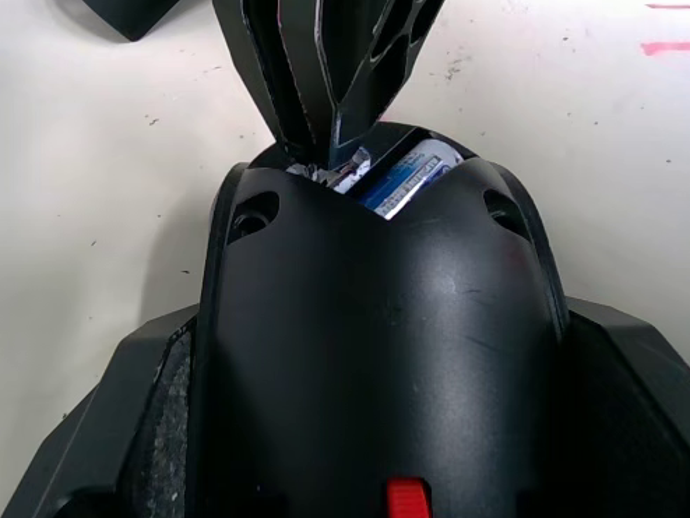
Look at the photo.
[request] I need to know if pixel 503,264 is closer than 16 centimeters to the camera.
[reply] Yep
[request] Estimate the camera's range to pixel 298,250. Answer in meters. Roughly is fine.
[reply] Pixel 298,250 sits about 0.08 meters away.
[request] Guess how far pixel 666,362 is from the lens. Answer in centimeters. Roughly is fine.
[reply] It's 7 centimeters away.
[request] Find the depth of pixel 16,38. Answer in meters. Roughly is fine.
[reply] That's 0.15 meters.
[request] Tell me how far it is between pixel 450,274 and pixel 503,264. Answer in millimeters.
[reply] About 10 millimeters.
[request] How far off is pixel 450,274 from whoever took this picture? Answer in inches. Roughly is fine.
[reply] About 3 inches.
